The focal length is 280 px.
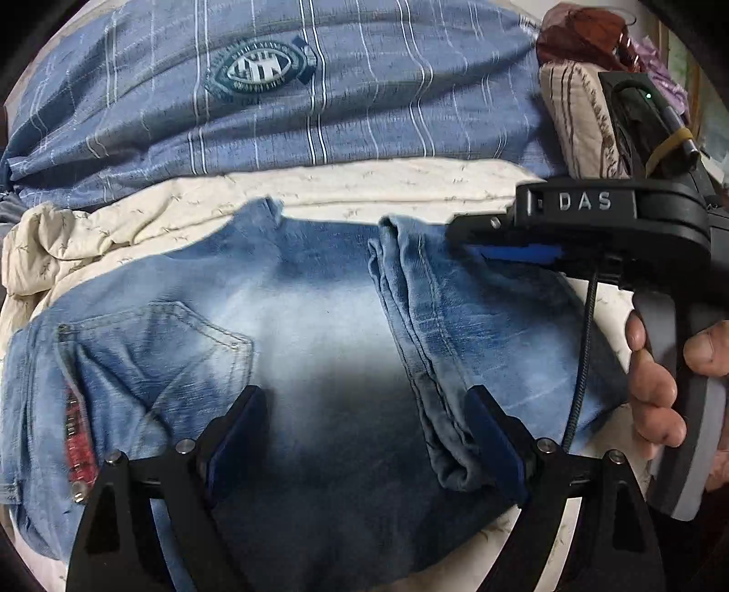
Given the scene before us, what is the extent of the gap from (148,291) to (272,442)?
0.121 meters

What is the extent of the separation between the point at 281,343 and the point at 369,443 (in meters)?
0.065

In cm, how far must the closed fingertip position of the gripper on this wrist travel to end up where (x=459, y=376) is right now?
4.8

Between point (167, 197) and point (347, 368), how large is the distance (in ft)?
1.060

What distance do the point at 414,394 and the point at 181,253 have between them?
0.579 ft

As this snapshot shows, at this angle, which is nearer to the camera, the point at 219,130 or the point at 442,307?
the point at 442,307

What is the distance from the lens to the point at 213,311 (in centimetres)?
14.3

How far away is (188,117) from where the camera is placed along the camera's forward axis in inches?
9.14

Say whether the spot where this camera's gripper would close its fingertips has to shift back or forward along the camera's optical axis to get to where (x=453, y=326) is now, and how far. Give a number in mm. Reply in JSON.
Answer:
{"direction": "forward", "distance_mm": 22}

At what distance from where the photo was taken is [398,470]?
10.3 cm

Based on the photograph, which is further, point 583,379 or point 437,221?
point 437,221

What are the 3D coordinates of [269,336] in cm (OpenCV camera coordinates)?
(-4.8, 1.2, 13.8)

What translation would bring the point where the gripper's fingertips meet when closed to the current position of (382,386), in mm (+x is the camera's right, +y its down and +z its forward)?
(10, 0, 0)

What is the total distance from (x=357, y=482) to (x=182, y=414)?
3.15 inches

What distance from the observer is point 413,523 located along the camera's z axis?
0.086 m

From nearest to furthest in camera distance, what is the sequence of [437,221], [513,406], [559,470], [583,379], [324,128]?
1. [559,470]
2. [583,379]
3. [513,406]
4. [437,221]
5. [324,128]

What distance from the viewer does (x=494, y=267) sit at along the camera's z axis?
0.603 feet

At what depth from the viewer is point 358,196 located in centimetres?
27.6

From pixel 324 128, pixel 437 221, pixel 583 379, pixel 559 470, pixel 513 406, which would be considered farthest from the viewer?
pixel 324 128

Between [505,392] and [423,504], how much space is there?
0.237 feet

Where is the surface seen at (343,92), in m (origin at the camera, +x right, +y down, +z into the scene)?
(-0.026, -0.288, 0.281)

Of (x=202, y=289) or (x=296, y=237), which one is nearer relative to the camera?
(x=202, y=289)

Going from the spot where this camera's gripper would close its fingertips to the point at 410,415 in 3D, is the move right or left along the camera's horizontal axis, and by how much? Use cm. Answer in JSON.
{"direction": "right", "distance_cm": 2.2}

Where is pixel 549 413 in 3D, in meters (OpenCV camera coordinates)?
(0.102, 0.055, 0.121)

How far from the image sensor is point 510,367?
0.460ft

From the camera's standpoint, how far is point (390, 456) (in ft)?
0.352

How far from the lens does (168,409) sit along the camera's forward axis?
0.096 metres
